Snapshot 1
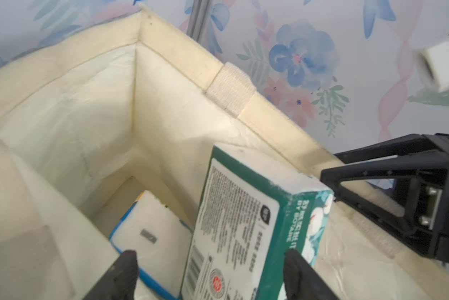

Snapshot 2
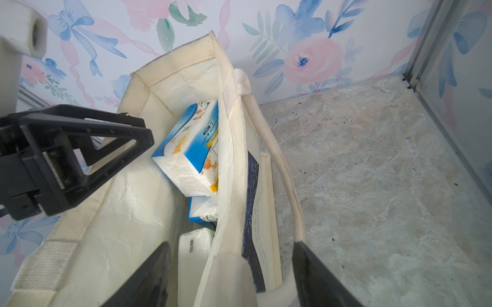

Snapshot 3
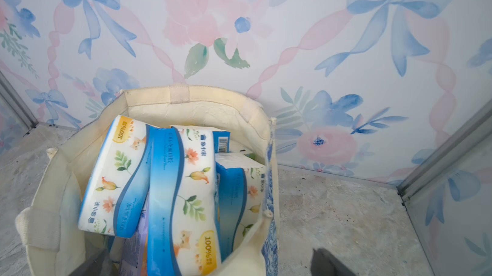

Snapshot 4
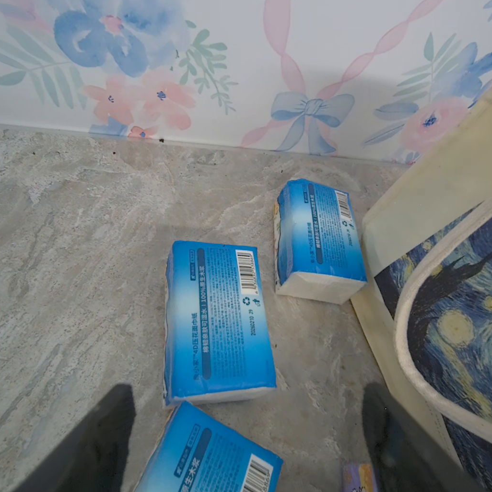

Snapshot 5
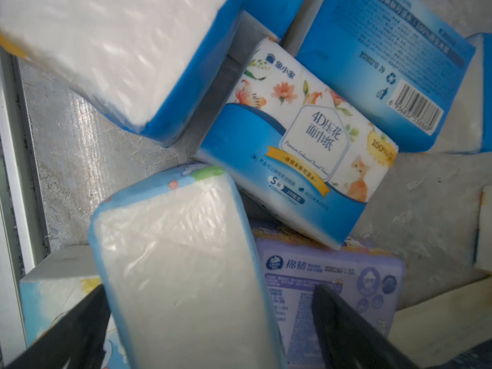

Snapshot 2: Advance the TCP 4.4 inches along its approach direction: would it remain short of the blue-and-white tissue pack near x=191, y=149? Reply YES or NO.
YES
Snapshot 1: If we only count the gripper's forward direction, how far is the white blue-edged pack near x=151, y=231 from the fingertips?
Estimated 4.5 inches.
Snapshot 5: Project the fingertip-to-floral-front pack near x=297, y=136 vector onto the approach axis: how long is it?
Roughly 3.3 inches ahead of the tips.
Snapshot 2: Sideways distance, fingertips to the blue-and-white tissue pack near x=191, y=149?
About 2.4 inches left.
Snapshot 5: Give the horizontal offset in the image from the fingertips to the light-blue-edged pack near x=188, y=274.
0.4 inches left, more or less.
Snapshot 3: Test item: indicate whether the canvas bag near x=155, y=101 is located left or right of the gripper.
Left, no doubt.
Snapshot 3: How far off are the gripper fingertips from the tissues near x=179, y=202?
Distance is 4.3 inches.
